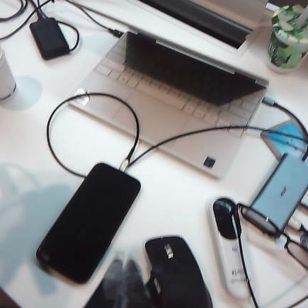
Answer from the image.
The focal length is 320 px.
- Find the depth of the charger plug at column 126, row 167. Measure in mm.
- 498 millimetres
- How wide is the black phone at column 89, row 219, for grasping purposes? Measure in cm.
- 8.3 centimetres
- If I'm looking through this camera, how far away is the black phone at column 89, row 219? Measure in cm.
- 45.3 centimetres
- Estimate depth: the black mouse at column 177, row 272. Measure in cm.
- 39.0 centimetres
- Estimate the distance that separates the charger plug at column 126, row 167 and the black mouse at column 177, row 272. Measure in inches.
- 6.8 inches
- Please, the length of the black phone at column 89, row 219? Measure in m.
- 0.160 metres
